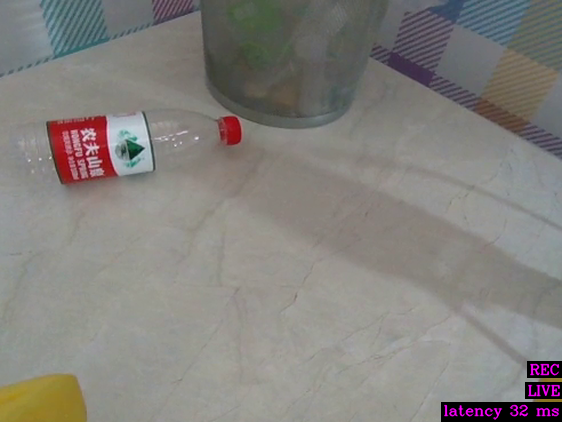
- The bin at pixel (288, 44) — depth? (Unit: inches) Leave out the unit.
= 19.7
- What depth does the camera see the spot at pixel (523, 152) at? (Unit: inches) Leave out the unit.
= 24.6
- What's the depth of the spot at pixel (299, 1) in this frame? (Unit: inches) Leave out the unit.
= 18.3
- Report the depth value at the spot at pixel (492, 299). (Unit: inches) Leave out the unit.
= 17.4
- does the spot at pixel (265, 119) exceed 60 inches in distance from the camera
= No
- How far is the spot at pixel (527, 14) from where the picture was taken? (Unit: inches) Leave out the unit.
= 25.0
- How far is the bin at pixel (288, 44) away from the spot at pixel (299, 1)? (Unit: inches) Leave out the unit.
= 1.9
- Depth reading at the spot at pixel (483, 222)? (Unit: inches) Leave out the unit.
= 20.4
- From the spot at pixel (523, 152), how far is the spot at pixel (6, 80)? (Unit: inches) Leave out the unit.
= 27.3
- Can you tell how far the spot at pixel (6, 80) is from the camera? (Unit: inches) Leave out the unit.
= 22.7
